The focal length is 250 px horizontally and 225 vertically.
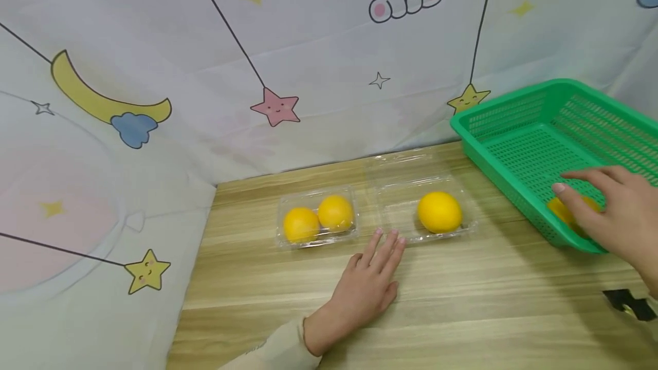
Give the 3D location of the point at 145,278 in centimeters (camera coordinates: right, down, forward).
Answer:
(-34.6, 19.2, 46.4)

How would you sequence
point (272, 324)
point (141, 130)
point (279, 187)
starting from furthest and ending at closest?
point (279, 187), point (141, 130), point (272, 324)

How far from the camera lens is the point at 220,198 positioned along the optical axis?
0.679m

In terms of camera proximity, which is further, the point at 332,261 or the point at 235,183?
the point at 235,183

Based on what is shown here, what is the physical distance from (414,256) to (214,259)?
431 millimetres

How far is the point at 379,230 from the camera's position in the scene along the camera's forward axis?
456mm

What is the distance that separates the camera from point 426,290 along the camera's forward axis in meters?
0.434

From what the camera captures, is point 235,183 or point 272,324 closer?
point 272,324

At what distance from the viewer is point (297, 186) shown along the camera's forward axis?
2.128 ft

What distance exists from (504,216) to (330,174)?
37.9 centimetres

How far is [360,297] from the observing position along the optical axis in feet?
1.236

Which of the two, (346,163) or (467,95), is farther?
(346,163)

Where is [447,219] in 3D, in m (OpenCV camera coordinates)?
(0.205, 0.068, 0.451)

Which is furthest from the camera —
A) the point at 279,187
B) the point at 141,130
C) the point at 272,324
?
the point at 279,187

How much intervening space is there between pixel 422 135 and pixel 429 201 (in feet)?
0.761

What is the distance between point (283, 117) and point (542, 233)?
1.789ft

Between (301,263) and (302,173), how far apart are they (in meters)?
0.254

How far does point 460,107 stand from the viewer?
55.7 cm

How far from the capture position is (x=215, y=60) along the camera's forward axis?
0.441 metres

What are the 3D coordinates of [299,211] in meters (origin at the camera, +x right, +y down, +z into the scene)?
(-0.071, 0.063, 0.527)

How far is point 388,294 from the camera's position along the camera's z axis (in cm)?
42.1

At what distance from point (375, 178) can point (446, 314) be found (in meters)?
0.325

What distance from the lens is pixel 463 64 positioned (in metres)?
0.477
